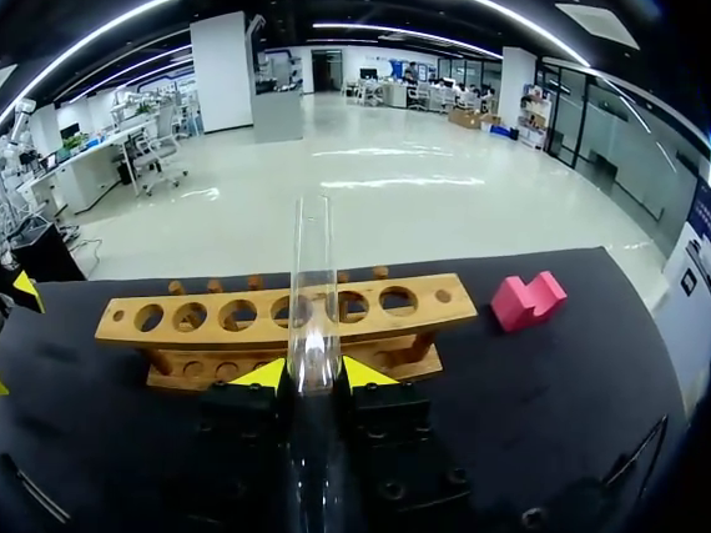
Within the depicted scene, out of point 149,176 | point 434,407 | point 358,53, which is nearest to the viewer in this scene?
point 434,407

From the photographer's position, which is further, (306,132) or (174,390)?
(306,132)

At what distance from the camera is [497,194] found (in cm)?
246.6

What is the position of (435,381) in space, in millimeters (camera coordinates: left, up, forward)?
(-67, -91, 191)

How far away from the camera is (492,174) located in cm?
290.6

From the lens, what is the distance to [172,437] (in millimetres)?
128

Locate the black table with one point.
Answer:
(538, 398)

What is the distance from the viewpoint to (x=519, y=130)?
4719 millimetres

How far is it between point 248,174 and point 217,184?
1.125ft

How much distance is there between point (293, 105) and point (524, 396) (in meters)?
3.664

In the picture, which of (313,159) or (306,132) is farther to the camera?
(306,132)

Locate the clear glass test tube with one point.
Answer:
(311, 286)

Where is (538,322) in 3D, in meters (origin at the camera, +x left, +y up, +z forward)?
(-0.205, -0.061, 0.237)

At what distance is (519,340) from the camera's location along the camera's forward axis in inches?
8.79

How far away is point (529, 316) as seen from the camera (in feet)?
0.716

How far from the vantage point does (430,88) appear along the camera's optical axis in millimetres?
5193

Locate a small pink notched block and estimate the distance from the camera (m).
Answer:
[525, 301], 0.213 m

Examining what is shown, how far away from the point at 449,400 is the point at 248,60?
5.052 metres

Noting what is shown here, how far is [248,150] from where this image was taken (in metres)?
2.996

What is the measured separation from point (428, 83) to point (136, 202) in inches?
258.61
